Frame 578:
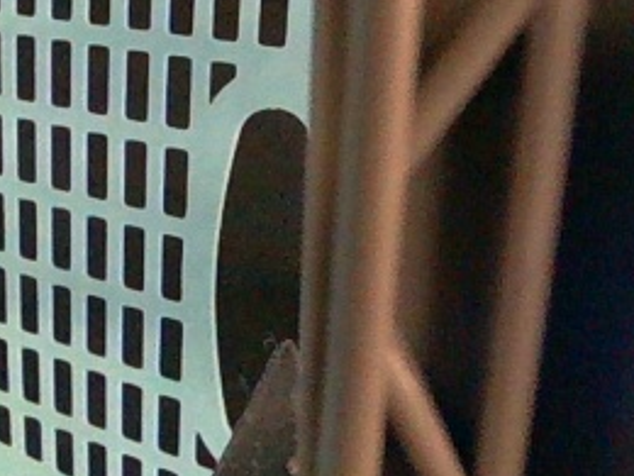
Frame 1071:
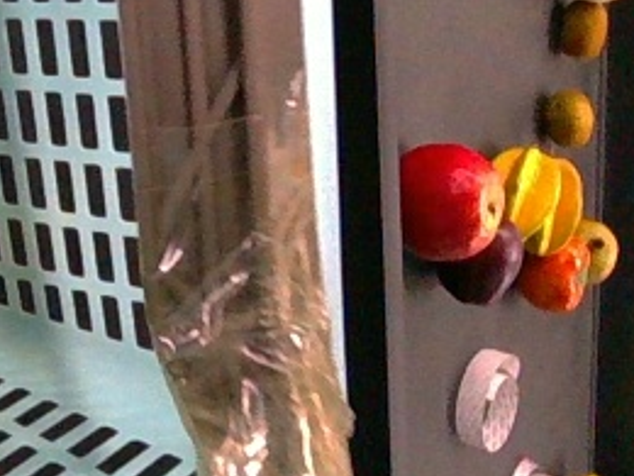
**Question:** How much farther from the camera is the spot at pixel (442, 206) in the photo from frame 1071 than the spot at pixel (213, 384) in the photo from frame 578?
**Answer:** 526 mm

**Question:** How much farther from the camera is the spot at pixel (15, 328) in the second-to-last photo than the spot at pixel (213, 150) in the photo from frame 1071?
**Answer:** 246 mm

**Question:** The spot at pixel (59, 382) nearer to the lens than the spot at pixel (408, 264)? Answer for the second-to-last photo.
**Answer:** no

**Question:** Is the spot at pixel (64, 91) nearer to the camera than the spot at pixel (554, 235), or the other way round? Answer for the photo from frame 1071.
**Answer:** the spot at pixel (64, 91)

